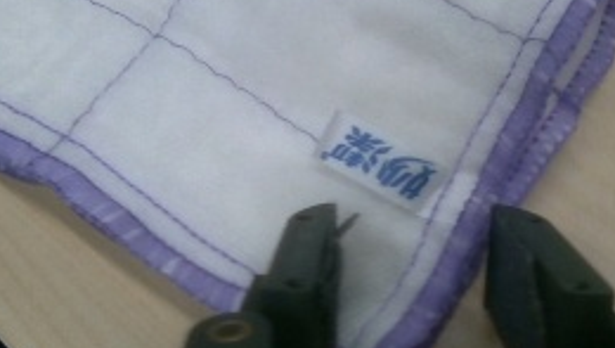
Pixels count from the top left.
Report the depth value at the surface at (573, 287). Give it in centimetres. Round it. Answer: 7 centimetres or so.
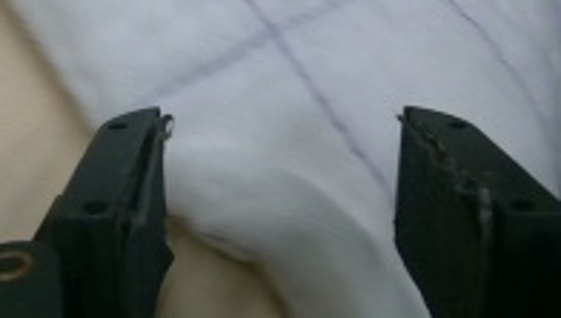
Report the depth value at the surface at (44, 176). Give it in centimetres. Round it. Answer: 11 centimetres or so.
